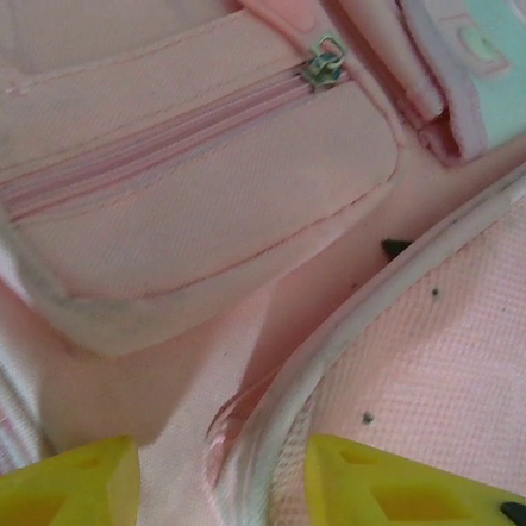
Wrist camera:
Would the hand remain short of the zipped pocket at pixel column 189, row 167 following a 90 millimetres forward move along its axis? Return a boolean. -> false
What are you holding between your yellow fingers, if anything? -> I don't appear to be holding anything, as the yellow fingers are apart with no object gripped between them.
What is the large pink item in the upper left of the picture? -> It is a pink fabric pocket or pouch with a zip across it.
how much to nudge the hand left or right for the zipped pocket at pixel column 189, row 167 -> 8 millimetres left
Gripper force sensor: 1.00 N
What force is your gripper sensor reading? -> My gripper force sensor is reading 1.00 N.
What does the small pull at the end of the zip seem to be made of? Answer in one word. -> Metal.
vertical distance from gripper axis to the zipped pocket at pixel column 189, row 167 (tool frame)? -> 49 millimetres up
